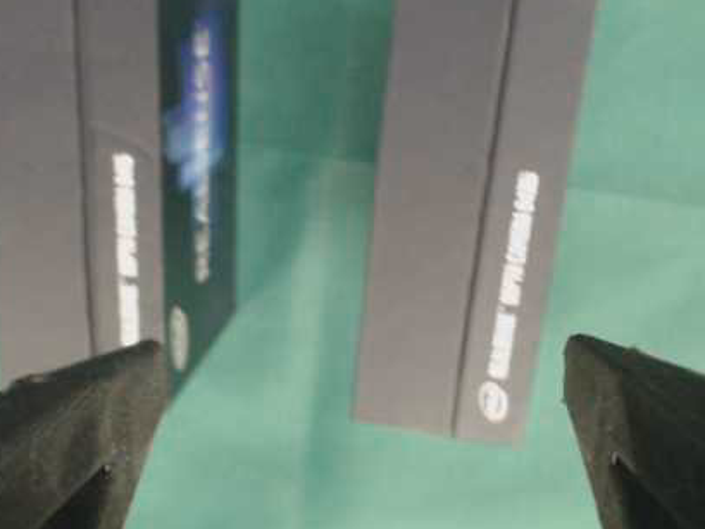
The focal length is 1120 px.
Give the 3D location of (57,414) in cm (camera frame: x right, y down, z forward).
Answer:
(-3.2, 1.6, 12.1)

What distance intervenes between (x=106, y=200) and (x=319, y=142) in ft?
0.322

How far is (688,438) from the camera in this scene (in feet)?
0.362

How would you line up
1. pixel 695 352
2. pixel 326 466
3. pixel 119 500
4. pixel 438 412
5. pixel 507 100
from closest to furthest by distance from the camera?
pixel 119 500, pixel 507 100, pixel 438 412, pixel 695 352, pixel 326 466

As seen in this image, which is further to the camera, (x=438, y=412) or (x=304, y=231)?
(x=304, y=231)

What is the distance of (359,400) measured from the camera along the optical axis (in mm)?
333

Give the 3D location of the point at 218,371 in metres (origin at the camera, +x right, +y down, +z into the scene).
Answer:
(-0.053, 0.042, 0.440)

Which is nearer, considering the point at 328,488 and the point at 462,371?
the point at 462,371

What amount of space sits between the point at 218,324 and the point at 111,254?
0.076 m

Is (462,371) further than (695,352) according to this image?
No

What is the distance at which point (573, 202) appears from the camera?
1.297ft

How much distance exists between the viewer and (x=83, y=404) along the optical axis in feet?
0.418

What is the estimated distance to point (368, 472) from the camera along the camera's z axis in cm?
44.2

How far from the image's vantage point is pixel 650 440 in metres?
0.124

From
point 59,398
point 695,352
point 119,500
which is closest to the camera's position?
point 59,398

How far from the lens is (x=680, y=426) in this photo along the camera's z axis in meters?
0.112

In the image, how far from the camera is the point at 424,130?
0.304 meters

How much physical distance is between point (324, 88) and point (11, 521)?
0.992 ft

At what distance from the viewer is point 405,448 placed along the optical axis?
435 mm

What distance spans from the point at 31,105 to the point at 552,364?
0.674 ft

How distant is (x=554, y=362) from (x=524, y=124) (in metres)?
0.140

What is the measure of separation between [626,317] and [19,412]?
316 millimetres

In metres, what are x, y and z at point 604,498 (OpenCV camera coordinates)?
(0.032, 0.030, 0.142)
